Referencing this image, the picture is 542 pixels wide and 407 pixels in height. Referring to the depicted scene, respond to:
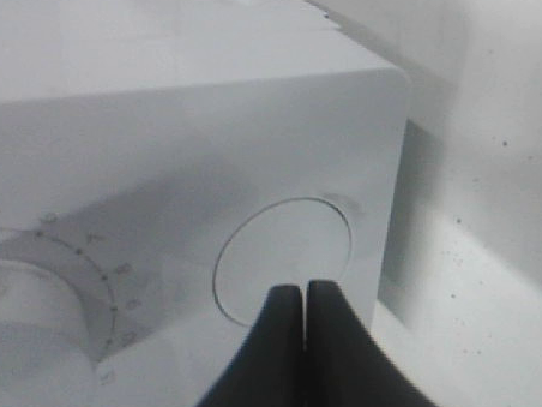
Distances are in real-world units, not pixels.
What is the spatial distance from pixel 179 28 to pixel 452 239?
3.35 inches

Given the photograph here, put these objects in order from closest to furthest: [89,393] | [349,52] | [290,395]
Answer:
[290,395], [89,393], [349,52]

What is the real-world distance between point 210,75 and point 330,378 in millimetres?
59

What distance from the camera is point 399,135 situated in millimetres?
133

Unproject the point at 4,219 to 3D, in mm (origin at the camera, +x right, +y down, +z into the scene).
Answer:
(-45, 3, 104)

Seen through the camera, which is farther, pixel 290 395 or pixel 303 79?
pixel 303 79

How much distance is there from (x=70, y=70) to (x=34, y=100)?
13 millimetres

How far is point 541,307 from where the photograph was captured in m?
0.130

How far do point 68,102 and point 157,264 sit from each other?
0.038 metres

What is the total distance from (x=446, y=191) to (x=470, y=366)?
0.045 metres

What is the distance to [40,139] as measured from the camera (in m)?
0.101

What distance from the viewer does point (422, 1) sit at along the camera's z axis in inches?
5.77

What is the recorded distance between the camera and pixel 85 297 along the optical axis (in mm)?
118

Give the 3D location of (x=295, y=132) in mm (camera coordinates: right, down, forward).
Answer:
(5, -14, 121)

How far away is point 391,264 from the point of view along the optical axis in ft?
0.586

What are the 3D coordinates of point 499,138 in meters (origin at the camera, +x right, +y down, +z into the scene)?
(0.051, -0.014, 0.132)

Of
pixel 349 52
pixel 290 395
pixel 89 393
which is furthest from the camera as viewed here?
pixel 349 52

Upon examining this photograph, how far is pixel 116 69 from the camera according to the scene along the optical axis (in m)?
0.111

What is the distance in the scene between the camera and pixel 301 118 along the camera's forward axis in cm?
12.0

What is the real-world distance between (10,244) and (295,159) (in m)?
0.055

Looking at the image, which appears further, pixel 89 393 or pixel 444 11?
pixel 444 11

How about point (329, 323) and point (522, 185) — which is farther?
point (522, 185)

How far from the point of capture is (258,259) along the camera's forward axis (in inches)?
5.22
